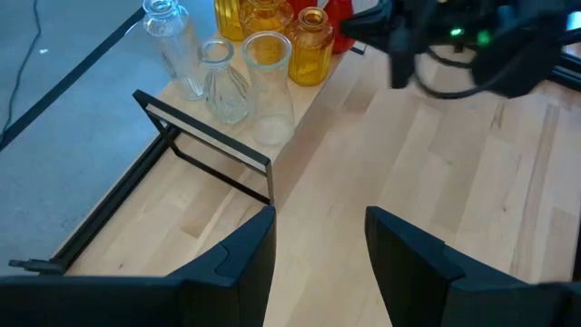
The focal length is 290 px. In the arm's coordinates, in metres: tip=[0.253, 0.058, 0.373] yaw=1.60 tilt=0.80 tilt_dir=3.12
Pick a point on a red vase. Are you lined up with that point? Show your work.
Red vase: at (341, 45)
Going straight down, the gripper lands at: (287, 287)
Error right in the image ≈ 0.074 m
Error up in the image ≈ 0.329 m
Image right, in the arm's axes = (cos(yaw), sin(yaw)) = (cos(1.60), sin(1.60)) = (-0.029, 1.000)
Image up, in the arm's axes = (-sin(yaw), cos(yaw)) = (-1.000, -0.029)
Move = error right × image right + error up × image up = 0.074 × (-0.029, 1.000) + 0.329 × (-1.000, -0.029) = (-0.331, 0.064) m
New position = tip + move = (0.253, 0.058) + (-0.331, 0.064) = (-0.078, 0.122) m
Length of the move = √((-0.331)² + 0.064²) = 0.337 m
Lined up (within 0.02 m)? 0.337 ≥ 0.02, so no
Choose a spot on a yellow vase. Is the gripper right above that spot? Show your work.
Yellow vase: at (310, 31)
Going straight down, the gripper lands at: (287, 287)
Error right in the image ≈ 0.018 m
Error up in the image ≈ 0.284 m
Image right, in the arm's axes = (cos(yaw), sin(yaw)) = (cos(1.60), sin(1.60)) = (-0.029, 1.000)
Image up, in the arm's axes = (-sin(yaw), cos(yaw)) = (-1.000, -0.029)
Move = error right × image right + error up × image up = 0.018 × (-0.029, 1.000) + 0.284 × (-1.000, -0.029) = (-0.285, 0.010) m
New position = tip + move = (0.253, 0.058) + (-0.285, 0.010) = (-0.032, 0.068) m
Length of the move = √((-0.285)² + 0.010²) = 0.285 m
Lined up (within 0.02 m)? 0.285 ≥ 0.02, so no
